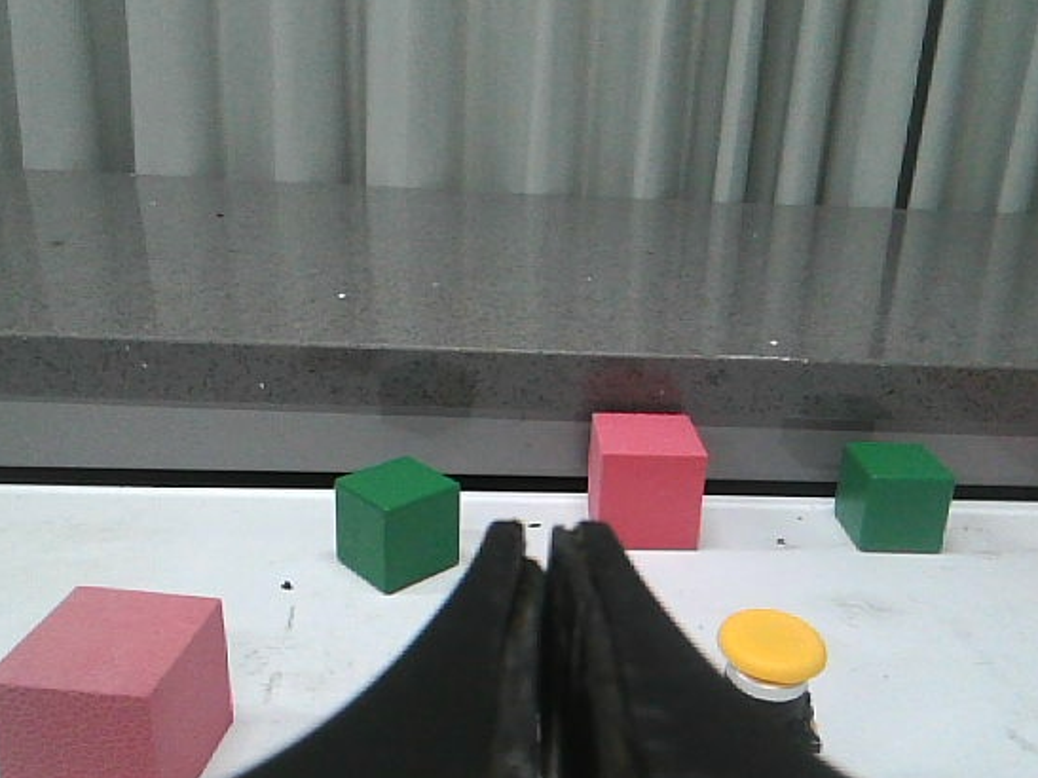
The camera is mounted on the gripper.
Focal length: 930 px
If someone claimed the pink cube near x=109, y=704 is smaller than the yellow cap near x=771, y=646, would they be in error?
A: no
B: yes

B

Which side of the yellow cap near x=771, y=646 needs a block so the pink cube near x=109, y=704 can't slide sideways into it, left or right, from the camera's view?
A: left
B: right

A

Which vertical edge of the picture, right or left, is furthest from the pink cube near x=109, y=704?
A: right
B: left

A

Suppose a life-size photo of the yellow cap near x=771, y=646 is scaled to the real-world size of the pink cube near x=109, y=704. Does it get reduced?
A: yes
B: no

B

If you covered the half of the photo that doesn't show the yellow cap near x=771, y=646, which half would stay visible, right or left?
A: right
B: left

A

